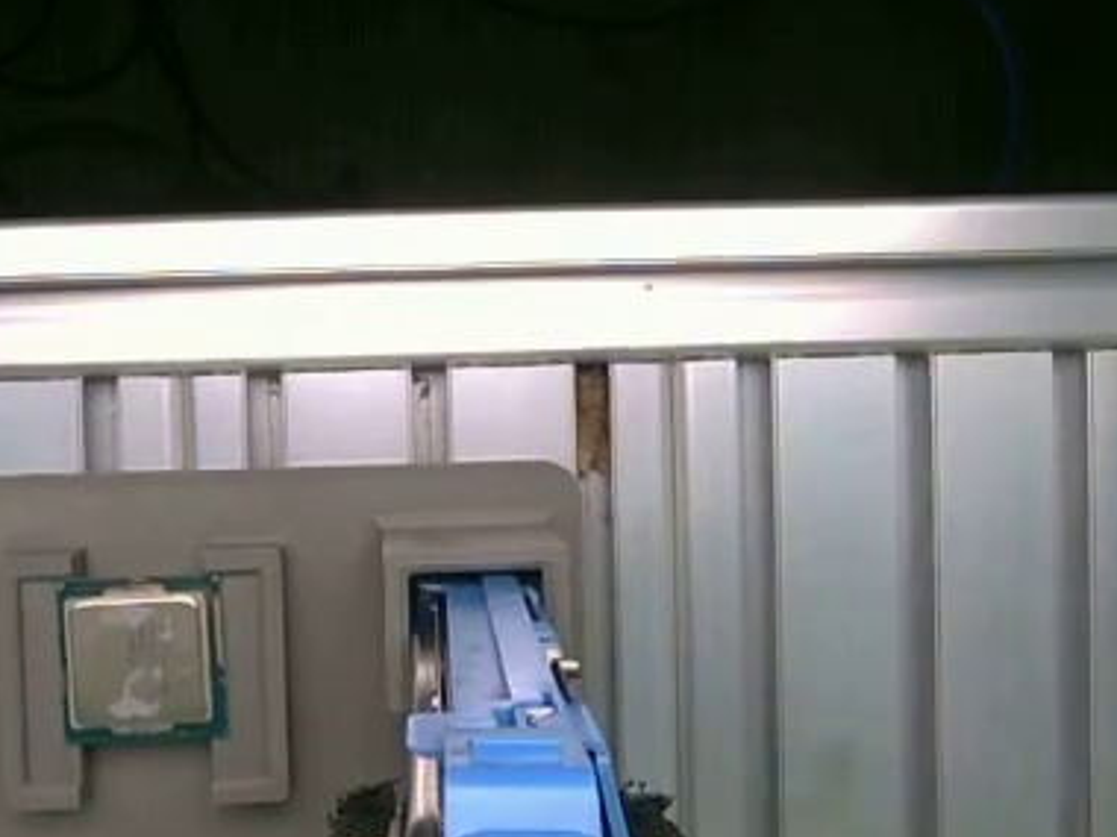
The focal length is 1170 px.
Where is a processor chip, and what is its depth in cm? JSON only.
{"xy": [142, 676], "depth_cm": 26.2}
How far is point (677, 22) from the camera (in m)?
1.110
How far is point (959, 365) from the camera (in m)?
0.287
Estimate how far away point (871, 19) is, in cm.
111.6
